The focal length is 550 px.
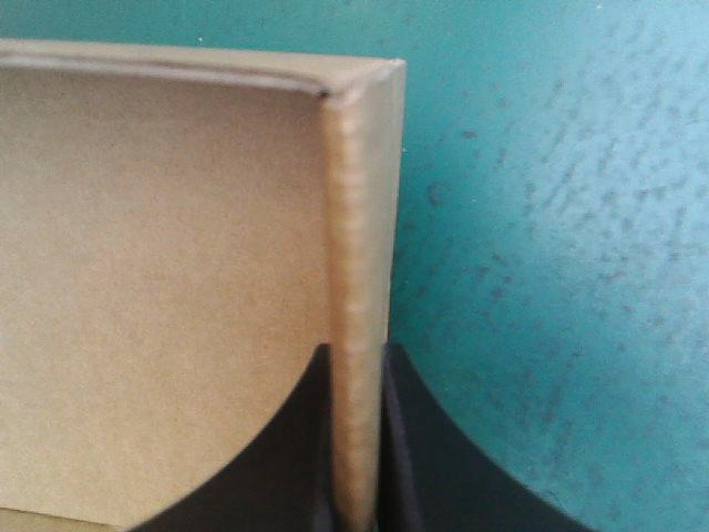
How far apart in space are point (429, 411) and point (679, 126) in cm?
13.7

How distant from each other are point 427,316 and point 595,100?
0.092m

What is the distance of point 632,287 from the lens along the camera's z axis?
0.174 metres

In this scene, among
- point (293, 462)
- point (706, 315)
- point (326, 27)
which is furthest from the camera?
point (326, 27)

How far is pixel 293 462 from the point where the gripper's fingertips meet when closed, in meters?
0.049

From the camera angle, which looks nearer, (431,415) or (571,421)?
(431,415)

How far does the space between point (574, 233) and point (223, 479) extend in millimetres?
147

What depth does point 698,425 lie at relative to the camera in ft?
0.538

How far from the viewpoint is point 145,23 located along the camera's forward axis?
0.809 ft

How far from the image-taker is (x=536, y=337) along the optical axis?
18.2 cm

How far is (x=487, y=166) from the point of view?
19.4 centimetres

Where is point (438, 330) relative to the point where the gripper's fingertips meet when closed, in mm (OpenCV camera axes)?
(29, 0, 72)

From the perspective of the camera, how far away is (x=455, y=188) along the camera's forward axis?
7.72 inches

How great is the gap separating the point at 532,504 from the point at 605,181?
0.139 m

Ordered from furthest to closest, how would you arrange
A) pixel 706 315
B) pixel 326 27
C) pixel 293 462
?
pixel 326 27, pixel 706 315, pixel 293 462

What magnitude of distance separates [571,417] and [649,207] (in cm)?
7.1

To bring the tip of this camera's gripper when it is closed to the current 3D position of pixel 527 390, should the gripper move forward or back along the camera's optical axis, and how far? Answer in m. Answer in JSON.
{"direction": "forward", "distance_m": 0.059}

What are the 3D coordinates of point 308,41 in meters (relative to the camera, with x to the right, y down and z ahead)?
(-0.018, -0.081, 0.223)

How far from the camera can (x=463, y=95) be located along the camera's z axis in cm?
19.9

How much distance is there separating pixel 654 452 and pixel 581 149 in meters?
0.097

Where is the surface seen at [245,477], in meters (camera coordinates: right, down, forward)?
(-0.014, 0.030, 0.071)

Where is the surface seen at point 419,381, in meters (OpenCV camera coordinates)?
(0.012, 0.026, 0.099)

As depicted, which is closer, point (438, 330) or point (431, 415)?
point (431, 415)

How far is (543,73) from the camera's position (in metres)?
0.189

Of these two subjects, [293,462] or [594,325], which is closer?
[293,462]

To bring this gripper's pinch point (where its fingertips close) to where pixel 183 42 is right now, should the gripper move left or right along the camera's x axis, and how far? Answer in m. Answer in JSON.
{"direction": "left", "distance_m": 0.075}

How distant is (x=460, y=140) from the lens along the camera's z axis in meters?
0.198
